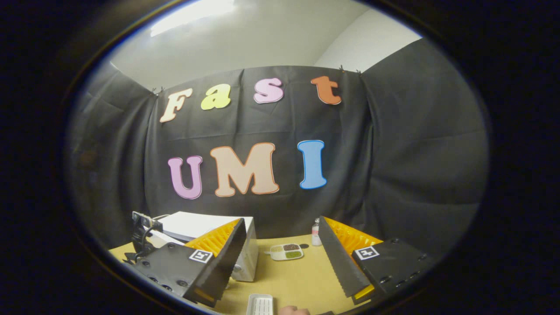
Query: Report the depth value at pixel (337, 180). I need it in m.
Result: 0.792 m
Query: What depth does the camera see pixel (223, 121) at, in m?
Result: 0.790 m
Query: Now determine: pixel (374, 131) or pixel (330, 59), which is farther from the camera?
Result: Pixel (330, 59)
Query: Does pixel (162, 189) lie beyond 0.3 m of the camera? (yes/no)
Result: Yes
Query: Calculate the distance from pixel (162, 189) to pixel (313, 167). I need it in m.
Result: 1.018 m
Query: Find out if pixel (313, 167) is farther than 2 m from the camera
(yes/no)
Result: No
Query: Pixel (299, 193) is how far from the camera, in m?
Result: 0.774 m
